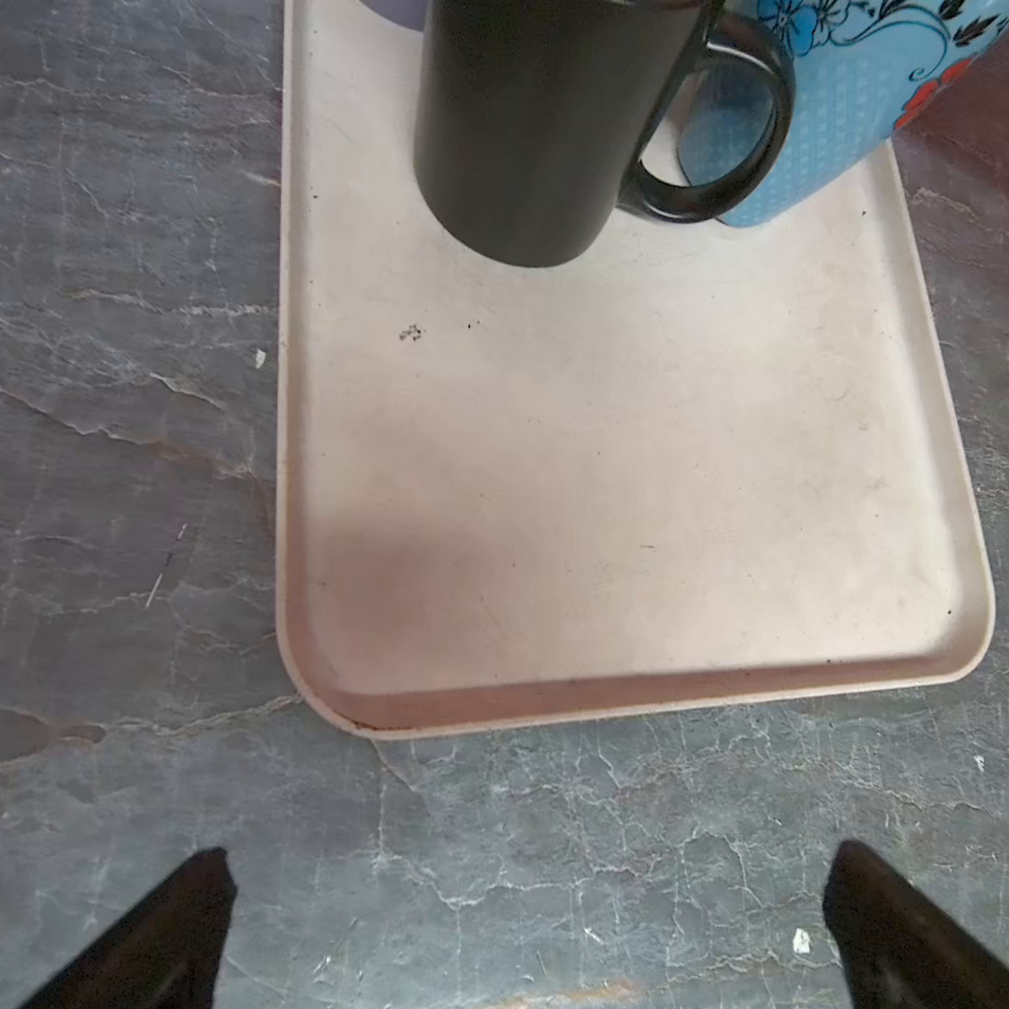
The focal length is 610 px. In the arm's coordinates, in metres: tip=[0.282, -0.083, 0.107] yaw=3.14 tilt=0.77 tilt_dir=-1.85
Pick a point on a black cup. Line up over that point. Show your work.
Black cup: at (550, 80)
Where the gripper would land: (440, 799)
Gap right in the image ≈ 0.015 m
Gap up in the image ≈ 0.179 m
Image right, in the arm's axes = (cos(yaw), sin(yaw)) = (cos(3.14), sin(3.14)) = (-1.000, 0.002)
Image up, in the arm's axes = (-sin(yaw), cos(yaw)) = (-0.002, -1.000)
Move = gap right × image right + gap up × image up = 0.015 × (-1.000, 0.002) + 0.179 × (-0.002, -1.000) = (-0.015, -0.179) m
New position = tip + move = (0.282, -0.083) + (-0.015, -0.179) = (0.267, -0.262) m
Length of the move = √((-0.015)² + (-0.179)²) = 0.180 m
Already lined up (within 0.02 m)? 0.180 ≥ 0.02, so no
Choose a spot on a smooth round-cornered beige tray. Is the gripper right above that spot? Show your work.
Smooth round-cornered beige tray: at (628, 483)
Where the gripper would land: (440, 799)
Gap right in the image ≈ 0.066 m
Gap up in the image ≈ 0.100 m
Image right, in the arm's axes = (cos(yaw), sin(yaw)) = (cos(3.14), sin(3.14)) = (-1.000, 0.002)
Image up, in the arm's axes = (-sin(yaw), cos(yaw)) = (-0.002, -1.000)
Move = gap right × image right + gap up × image up = 0.066 × (-1.000, 0.002) + 0.100 × (-0.002, -1.000) = (-0.066, -0.100) m
New position = tip + move = (0.282, -0.083) + (-0.066, -0.100) = (0.216, -0.183) m
Length of the move = √((-0.066)² + (-0.100)²) = 0.120 m
Lined up (within 0.02 m)? 0.120 ≥ 0.02, so no
